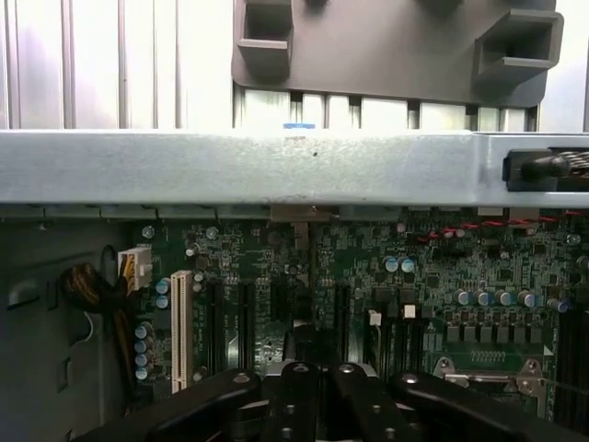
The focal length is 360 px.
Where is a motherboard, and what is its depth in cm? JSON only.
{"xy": [458, 295], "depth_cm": 22.5}
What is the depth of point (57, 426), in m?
0.176
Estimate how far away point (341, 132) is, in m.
0.079
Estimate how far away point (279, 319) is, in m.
0.233
